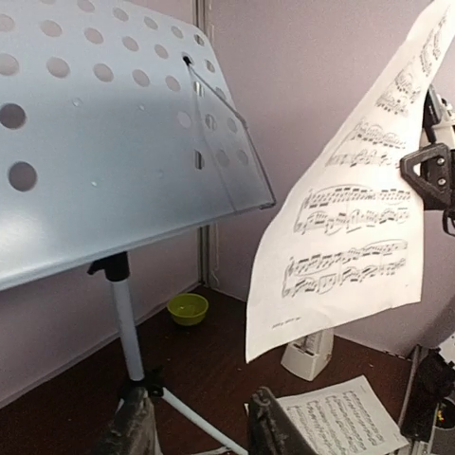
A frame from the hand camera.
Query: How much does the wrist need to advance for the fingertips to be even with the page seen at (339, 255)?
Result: About 132 mm along the axis.
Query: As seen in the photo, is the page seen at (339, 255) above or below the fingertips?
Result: In the photo, the page seen at (339, 255) is above the fingertips.
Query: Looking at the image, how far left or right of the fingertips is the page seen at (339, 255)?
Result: 102 mm right to line up with the page seen at (339, 255).
